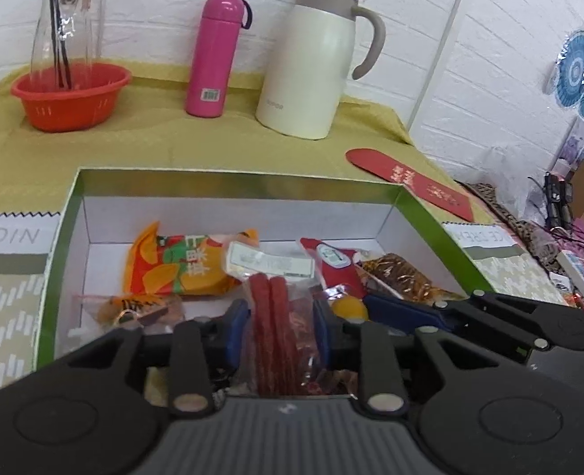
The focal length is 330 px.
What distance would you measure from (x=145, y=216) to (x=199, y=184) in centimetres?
4.8

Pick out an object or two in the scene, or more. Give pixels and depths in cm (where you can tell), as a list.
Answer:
- green-rimmed white box (235, 184): 24.2 cm
- orange bowl (72, 96): 30.8 cm
- glass carafe (63, 22)
- orange packet (182, 263): 22.1 cm
- cream thermos jug (315, 63): 45.6 cm
- red envelope (409, 181)

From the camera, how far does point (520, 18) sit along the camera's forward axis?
22.77 inches

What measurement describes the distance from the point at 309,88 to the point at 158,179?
1.137ft

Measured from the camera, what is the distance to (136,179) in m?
0.211

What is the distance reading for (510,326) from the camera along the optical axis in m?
0.139

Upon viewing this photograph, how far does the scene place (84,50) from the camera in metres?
0.338

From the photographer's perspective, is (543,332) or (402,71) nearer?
(543,332)

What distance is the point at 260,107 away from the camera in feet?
1.727

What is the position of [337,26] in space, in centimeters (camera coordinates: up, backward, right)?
(31.7, -42.5, 6.9)

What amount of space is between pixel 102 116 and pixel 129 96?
11.0cm

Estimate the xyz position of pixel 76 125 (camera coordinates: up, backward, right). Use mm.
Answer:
(144, -349, -283)

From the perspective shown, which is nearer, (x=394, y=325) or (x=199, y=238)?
(x=394, y=325)

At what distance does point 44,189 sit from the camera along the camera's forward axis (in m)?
0.260

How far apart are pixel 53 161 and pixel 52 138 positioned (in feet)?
0.206

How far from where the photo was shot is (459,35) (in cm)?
58.6

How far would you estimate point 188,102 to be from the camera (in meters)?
0.483

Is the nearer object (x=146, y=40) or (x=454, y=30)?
(x=146, y=40)
